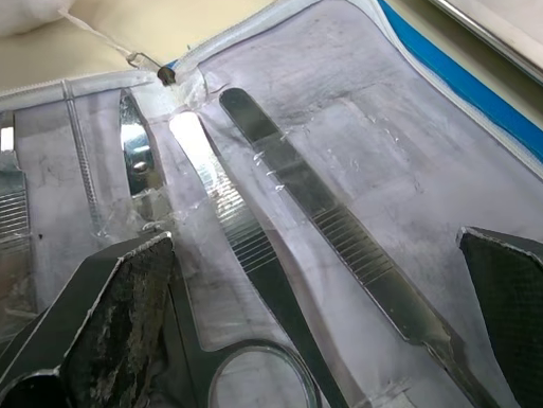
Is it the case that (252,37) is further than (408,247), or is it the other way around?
(252,37)

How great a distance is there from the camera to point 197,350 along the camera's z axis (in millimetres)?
90

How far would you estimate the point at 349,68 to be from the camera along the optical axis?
0.136 meters

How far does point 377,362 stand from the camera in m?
0.087

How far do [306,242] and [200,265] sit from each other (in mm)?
27

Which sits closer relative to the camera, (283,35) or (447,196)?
(447,196)

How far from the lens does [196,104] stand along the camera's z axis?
13.6cm

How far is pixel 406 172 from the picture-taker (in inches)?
4.41

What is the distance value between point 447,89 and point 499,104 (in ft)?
0.051

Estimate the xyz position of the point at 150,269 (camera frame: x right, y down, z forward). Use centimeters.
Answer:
(-2.6, 1.4, 9.0)

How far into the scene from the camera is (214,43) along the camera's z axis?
150 mm

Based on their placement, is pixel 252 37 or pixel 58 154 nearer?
pixel 58 154

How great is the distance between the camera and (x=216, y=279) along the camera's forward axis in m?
0.100

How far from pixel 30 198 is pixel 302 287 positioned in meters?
0.080

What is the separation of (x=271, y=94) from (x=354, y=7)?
0.050 m

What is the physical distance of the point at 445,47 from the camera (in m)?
0.143

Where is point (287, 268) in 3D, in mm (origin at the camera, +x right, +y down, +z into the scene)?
(4, 16, 101)
